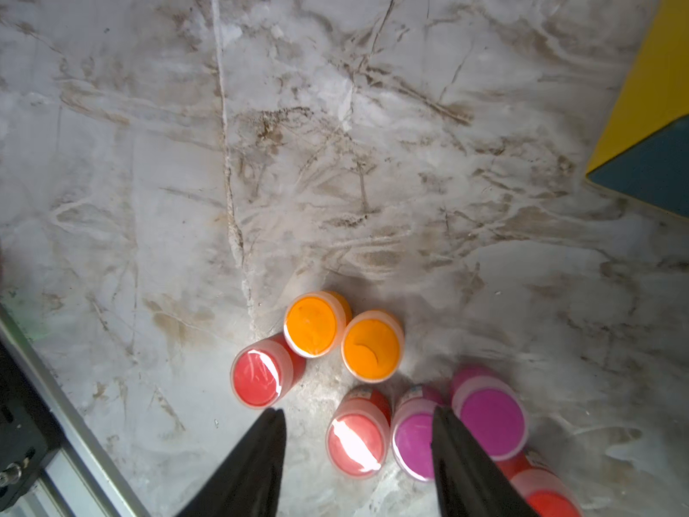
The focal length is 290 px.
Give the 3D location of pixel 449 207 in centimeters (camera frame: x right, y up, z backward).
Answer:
(6.7, 3.0, -18.0)

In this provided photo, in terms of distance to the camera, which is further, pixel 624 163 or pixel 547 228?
pixel 547 228

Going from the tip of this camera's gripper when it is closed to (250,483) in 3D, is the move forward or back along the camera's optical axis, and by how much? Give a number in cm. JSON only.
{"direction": "back", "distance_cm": 2.5}

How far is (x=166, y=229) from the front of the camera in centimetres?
22.6

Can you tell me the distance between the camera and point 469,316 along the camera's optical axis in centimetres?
17.3

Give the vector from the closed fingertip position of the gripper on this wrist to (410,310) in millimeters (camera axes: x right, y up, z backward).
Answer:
(36, 20, -86)

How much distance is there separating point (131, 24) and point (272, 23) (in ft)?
0.414

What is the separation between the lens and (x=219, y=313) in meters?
0.211

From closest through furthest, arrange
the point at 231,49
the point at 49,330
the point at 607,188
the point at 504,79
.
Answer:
the point at 607,188, the point at 504,79, the point at 231,49, the point at 49,330

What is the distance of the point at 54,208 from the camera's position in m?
0.252

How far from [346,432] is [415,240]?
110mm

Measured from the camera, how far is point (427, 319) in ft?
0.586

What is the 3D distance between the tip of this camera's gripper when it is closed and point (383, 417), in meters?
0.070

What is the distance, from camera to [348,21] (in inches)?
8.01

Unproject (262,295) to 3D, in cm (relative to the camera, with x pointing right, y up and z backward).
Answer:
(-5.6, -2.4, -20.5)

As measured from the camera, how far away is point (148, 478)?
21.5 centimetres

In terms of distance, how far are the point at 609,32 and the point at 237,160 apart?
0.820 ft

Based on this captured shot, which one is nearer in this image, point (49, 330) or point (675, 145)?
point (675, 145)

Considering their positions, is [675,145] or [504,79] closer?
[675,145]

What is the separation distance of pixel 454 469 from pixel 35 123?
0.385 metres

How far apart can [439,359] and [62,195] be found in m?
0.319

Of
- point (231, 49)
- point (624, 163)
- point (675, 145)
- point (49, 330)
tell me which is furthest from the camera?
point (49, 330)

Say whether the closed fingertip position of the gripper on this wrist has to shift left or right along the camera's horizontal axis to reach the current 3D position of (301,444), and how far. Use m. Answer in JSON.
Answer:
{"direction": "left", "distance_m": 0.033}

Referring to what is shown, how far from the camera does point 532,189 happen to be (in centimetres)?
16.9

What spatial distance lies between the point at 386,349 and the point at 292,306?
0.056 metres

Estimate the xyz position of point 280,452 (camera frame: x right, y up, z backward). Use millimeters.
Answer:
(-20, -58, -94)

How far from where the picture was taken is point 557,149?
0.168 meters
